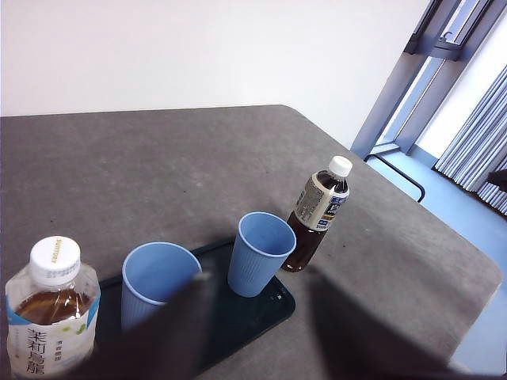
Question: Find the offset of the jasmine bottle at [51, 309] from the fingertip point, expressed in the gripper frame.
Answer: Left by 14.5 centimeters, down by 9.4 centimeters, forward by 10.1 centimeters.

